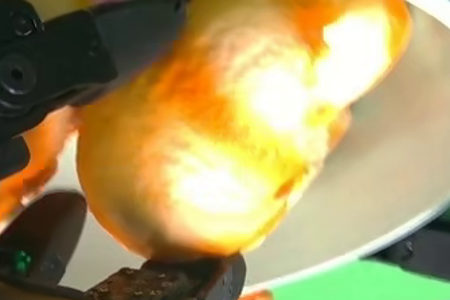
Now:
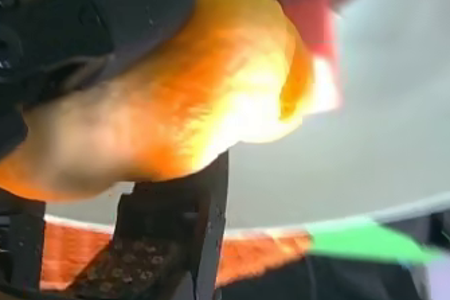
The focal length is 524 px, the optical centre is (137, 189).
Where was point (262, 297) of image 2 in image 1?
out of view
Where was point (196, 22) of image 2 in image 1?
moved
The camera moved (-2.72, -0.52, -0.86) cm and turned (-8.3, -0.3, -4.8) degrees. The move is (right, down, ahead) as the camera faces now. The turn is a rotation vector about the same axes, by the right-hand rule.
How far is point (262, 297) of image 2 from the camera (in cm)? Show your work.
In image 1: out of view, so can't triangulate
Depth ≈ 98.3 cm
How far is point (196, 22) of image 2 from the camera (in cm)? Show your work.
In image 1: it moved, so can't triangulate
Depth ≈ 10.4 cm
